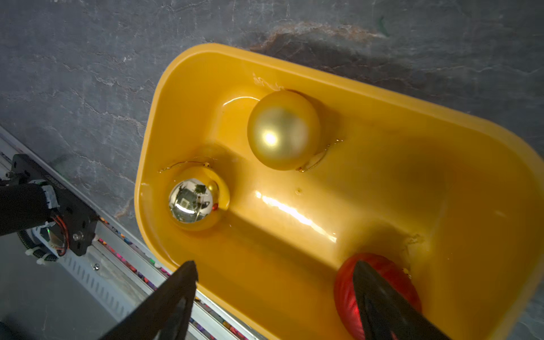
Input: Give me the width of the shiny gold ornament at <194, 200>, please. In cm, please. Number only.
Output: 5
Input: How wide does the matte gold ornament at <284, 129> measure in cm? Number only.
Output: 5
Input: Which one is more in the foreground, the yellow tray at <382, 191> or the matte gold ornament at <284, 129>?
Output: matte gold ornament
Input: Work out how far the ribbed red ornament at <346, 289> is from the matte gold ornament at <284, 129>. In cm, please. Number only.
Output: 12
